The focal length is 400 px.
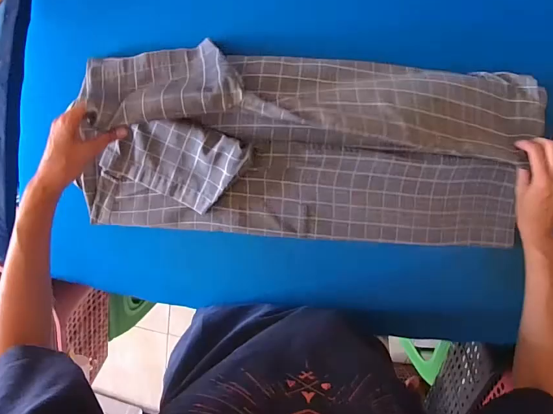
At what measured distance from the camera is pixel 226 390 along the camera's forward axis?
281 millimetres

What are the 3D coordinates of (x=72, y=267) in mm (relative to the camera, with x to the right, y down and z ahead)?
(-343, 106, 611)

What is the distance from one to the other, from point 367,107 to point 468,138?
147mm

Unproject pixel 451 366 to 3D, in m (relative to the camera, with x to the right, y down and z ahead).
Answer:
(0.461, 0.418, 0.918)

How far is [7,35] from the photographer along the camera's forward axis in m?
0.527

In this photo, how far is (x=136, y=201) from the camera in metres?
0.580

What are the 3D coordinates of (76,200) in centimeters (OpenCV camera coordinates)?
(-31.6, -0.8, 57.9)

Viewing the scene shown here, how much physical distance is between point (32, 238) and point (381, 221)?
1.551 ft

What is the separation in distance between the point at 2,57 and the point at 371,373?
28.05 inches

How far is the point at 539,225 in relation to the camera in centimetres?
43.6

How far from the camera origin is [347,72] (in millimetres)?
505

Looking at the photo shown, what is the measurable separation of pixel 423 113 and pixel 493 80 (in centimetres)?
13.0

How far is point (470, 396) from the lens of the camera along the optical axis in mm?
762

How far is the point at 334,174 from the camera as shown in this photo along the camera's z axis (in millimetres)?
569

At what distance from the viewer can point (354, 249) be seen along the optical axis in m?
0.594

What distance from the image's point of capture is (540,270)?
42.5 cm

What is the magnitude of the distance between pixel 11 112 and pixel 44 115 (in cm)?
8.5
